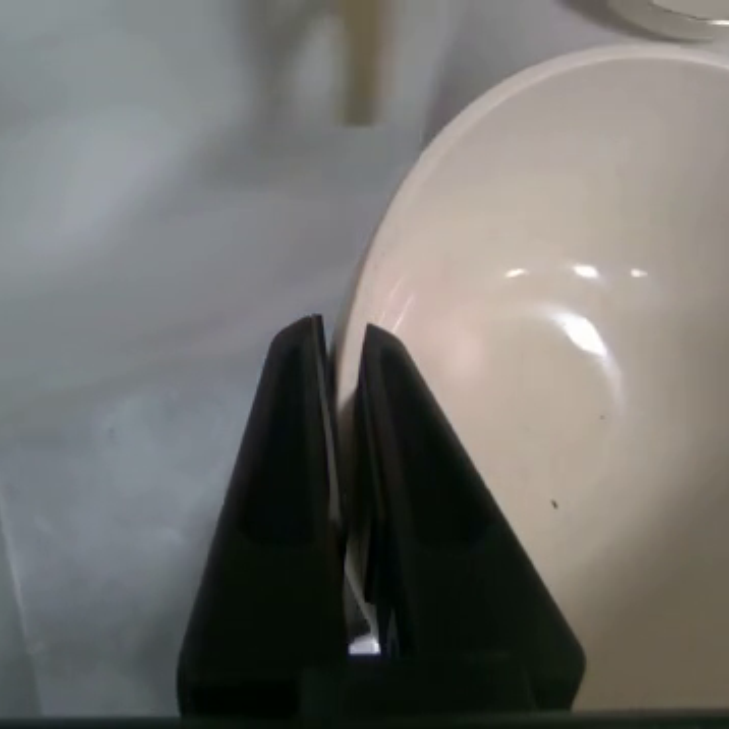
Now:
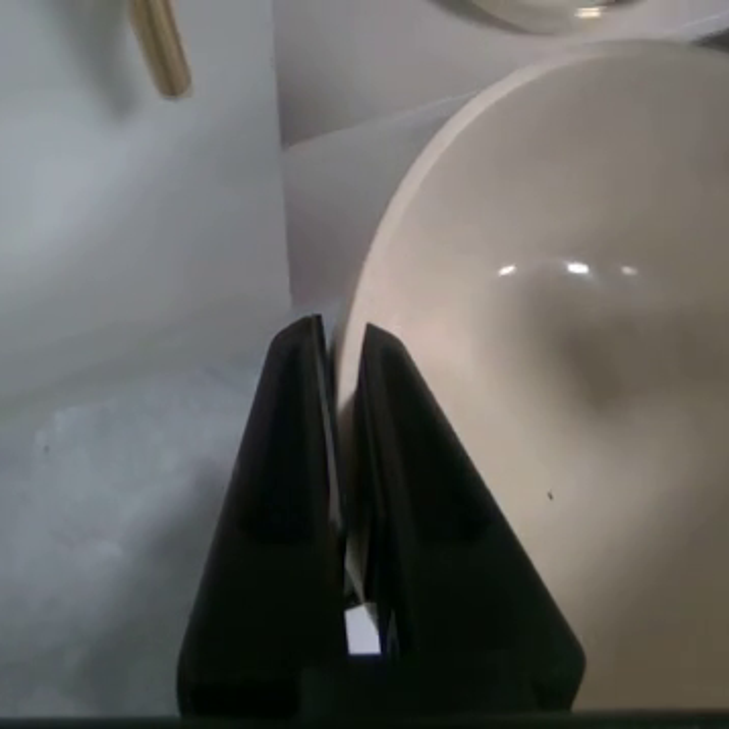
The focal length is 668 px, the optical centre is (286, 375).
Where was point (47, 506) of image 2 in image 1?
[111, 489]
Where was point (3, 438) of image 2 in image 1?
[69, 421]
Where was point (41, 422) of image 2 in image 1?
[107, 406]
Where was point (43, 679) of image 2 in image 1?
[103, 658]
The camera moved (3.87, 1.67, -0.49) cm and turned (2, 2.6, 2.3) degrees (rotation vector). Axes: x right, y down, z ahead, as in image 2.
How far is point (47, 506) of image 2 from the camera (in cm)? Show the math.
Same point in image 1: (111, 489)
Lens distortion: small
Corrected for the turn = (111, 489) rotated by (-2, -2.6, -2.3) degrees = (82, 523)
Parallax in x = 82 - 47 = 35 px
Pixels from centre = 82 - 286 = -204 px
Depth = (focal length * move right - pixels from centre * move ahead) / parallax = (668 * 3.87 - (-204) * (-0.49)) / 35 = (2585.16 - 99.96) / 35 = 2485.2 / 35 = 71.0 cm
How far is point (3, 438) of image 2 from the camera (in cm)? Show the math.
Same point in image 1: (69, 421)
Lens distortion: small
Corrected for the turn = (69, 421) rotated by (-2, -2.6, -2.3) degrees = (37, 455)
Parallax in x = 37 - 3 = 34 px
Pixels from centre = 37 - 286 = -249 px
Depth = (focal length * move right - pixels from centre * move ahead) / parallax = (668 * 3.87 - (-249) * (-0.49)) / 34 = (2585.16 - 122.01) / 34 = 2463.15 / 34 = 72.4 cm
